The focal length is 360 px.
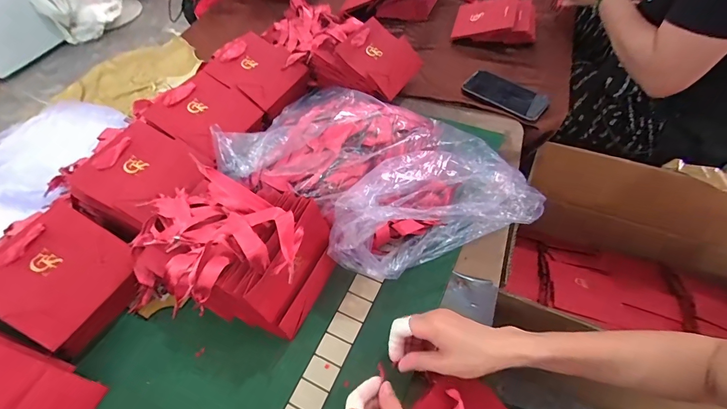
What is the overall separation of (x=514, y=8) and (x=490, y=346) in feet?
2.563

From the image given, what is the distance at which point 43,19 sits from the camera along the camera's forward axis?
1.717m

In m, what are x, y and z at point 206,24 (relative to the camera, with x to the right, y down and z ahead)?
(-0.463, -0.530, 1.051)

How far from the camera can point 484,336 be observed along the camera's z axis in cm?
38.4

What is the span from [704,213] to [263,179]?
898 mm

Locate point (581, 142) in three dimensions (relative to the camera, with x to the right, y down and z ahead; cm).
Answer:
(53.1, -15.0, 86.5)

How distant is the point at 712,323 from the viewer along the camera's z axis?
2.343 ft

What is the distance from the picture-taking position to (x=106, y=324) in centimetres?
49.0

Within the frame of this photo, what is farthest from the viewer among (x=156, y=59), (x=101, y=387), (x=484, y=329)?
(x=156, y=59)

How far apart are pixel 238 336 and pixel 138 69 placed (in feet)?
2.405

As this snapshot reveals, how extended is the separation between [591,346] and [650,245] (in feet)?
2.160

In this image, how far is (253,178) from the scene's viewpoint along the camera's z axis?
563mm

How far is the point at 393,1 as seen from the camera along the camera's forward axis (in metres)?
0.883

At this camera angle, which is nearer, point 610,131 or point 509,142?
point 509,142

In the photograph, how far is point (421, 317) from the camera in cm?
40.5

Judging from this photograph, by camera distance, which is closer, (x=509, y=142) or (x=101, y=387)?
(x=101, y=387)

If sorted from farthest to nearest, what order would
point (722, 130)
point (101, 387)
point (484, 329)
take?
point (722, 130) > point (101, 387) > point (484, 329)

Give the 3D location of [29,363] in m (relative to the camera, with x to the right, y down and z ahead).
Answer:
(-0.385, 0.183, 0.411)

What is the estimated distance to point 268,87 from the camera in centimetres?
65.7

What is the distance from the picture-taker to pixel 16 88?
1634mm

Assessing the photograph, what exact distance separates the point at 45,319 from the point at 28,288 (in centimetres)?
4.3

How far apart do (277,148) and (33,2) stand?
199.2cm

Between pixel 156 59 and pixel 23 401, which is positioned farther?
pixel 156 59
